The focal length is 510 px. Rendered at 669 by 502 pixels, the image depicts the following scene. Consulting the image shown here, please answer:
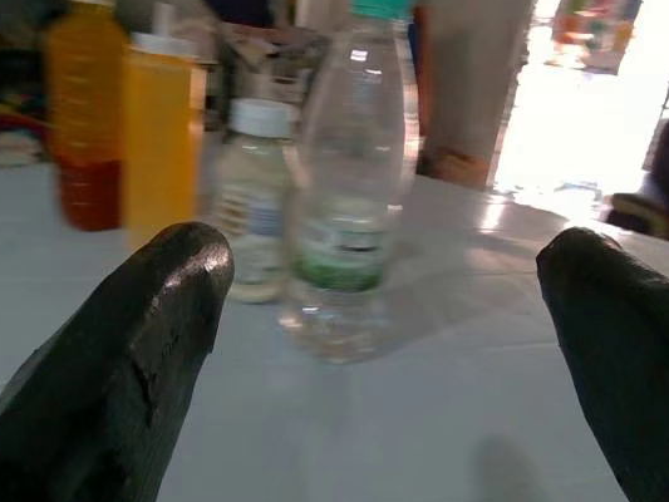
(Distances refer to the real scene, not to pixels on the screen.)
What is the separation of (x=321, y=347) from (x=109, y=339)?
23.8 centimetres

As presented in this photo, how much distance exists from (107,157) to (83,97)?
0.164ft

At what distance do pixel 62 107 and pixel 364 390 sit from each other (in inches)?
12.65

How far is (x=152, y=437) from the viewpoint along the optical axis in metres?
0.070

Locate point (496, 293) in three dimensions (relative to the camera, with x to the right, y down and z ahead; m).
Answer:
(0.136, 0.035, 0.427)

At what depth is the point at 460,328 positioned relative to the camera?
0.364m

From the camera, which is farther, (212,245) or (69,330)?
(212,245)

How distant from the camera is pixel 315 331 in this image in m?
0.293

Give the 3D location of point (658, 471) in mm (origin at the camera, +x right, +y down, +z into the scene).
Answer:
(43, 29, 68)

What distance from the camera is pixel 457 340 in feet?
1.136

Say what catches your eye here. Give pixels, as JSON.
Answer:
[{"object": "water bottle", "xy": [353, 185]}]

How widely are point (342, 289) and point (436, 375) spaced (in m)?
0.083

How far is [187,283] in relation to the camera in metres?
0.081

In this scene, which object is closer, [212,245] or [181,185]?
[212,245]

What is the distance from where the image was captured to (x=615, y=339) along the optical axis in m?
0.076

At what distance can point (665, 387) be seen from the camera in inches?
2.59

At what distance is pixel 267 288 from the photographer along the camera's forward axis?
34.7 cm
